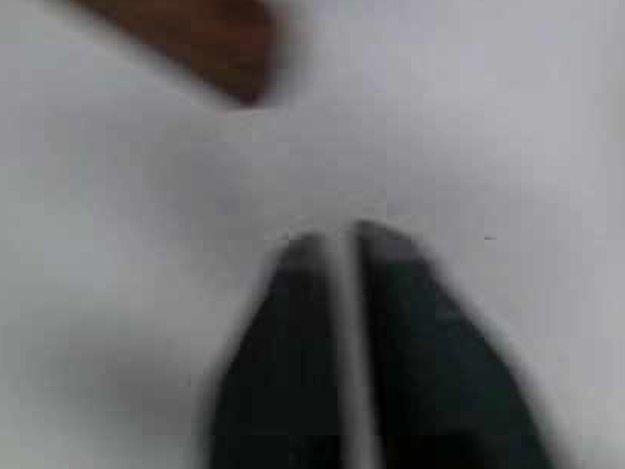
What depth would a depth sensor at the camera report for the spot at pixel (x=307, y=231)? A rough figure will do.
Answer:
The spot at pixel (x=307, y=231) sits about 5 inches away.
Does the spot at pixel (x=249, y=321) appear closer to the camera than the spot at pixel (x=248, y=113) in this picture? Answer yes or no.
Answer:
Yes.
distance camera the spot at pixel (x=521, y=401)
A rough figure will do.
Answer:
I'd say 3 inches.
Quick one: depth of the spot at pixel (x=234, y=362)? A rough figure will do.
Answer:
The depth is 3 inches.
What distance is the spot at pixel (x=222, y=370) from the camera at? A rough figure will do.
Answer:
Roughly 3 inches from the viewpoint.
